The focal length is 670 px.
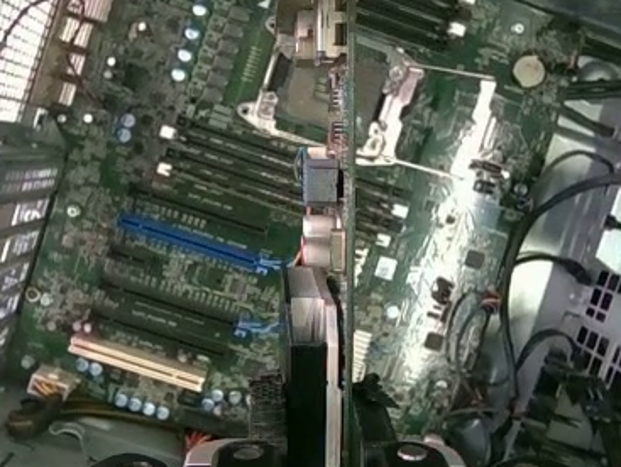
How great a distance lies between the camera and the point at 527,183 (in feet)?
1.397

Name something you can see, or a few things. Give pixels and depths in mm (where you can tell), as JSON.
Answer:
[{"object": "gpu", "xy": [322, 293]}, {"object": "motherboard", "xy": [170, 124], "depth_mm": 404}]

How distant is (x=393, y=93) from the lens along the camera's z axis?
1.341 feet

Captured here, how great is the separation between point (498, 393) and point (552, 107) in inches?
7.34

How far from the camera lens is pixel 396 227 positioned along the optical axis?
1.366 ft

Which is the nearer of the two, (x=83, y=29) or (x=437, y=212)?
(x=83, y=29)

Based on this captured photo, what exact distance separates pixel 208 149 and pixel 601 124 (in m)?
0.257

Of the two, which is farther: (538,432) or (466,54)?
(466,54)

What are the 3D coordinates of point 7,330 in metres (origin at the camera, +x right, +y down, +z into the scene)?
(-0.186, 0.060, 0.405)

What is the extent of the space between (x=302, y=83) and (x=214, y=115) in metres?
0.058

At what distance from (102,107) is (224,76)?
0.251 ft

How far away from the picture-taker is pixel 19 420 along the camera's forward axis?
36.2 centimetres

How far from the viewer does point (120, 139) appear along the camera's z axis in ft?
1.304

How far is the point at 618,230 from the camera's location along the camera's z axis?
35.1 cm

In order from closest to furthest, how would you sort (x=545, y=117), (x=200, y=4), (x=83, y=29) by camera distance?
(x=83, y=29) < (x=200, y=4) < (x=545, y=117)

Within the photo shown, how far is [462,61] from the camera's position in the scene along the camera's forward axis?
0.413 meters

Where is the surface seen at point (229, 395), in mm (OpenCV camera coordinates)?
(-52, 102, 425)

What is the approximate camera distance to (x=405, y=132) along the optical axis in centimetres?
41.4
